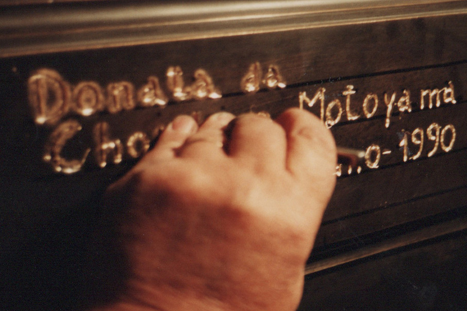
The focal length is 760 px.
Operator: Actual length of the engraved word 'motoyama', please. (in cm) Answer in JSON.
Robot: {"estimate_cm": 8.4}
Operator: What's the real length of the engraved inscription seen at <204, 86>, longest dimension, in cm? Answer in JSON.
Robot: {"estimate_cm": 20.1}
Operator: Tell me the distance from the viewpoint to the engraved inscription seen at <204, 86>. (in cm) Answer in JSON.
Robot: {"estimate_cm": 37.4}
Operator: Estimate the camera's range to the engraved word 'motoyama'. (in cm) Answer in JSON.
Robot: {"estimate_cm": 41.8}
